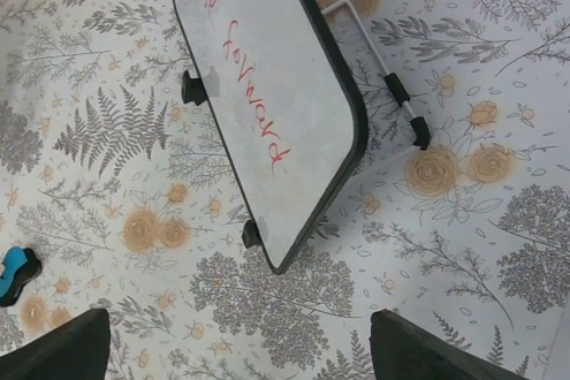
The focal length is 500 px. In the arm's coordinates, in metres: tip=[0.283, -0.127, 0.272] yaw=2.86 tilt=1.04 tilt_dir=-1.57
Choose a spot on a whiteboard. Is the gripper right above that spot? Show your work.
Whiteboard: at (282, 91)
Where the gripper would land: (391, 313)
Gap right in the picture ≈ -0.032 m
Gap up in the picture ≈ 0.125 m
Picture right, in the arm's axes = (cos(yaw), sin(yaw)) = (cos(2.86), sin(2.86)) = (-0.961, 0.278)
Picture up, in the arm's axes = (-sin(yaw), cos(yaw)) = (-0.278, -0.961)
Move = gap right × picture right + gap up × picture up = -0.032 × (-0.961, 0.278) + 0.125 × (-0.278, -0.961) = (-0.004, -0.129) m
New position = tip + move = (0.283, -0.127) + (-0.004, -0.129) = (0.279, -0.256) m
Length of the move = √((-0.004)² + (-0.129)²) = 0.129 m
Lined up (within 0.02 m)? 0.129 ≥ 0.02, so no
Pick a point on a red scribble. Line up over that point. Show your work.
Red scribble: at (232, 51)
Where the gripper would land: (391, 313)
Gap right in the picture ≈ -0.086 m
Gap up in the picture ≈ 0.182 m
Picture right, in the arm's axes = (cos(yaw), sin(yaw)) = (cos(2.86), sin(2.86)) = (-0.961, 0.278)
Picture up, in the arm's axes = (-sin(yaw), cos(yaw)) = (-0.278, -0.961)
Move = gap right × picture right + gap up × picture up = -0.086 × (-0.961, 0.278) + 0.182 × (-0.278, -0.961) = (0.032, -0.199) m
New position = tip + move = (0.283, -0.127) + (0.032, -0.199) = (0.315, -0.326) m
Length of the move = √(0.032² + (-0.199)²) = 0.202 m
Lined up before the move (within 0.02 m)? 0.202 ≥ 0.02, so no
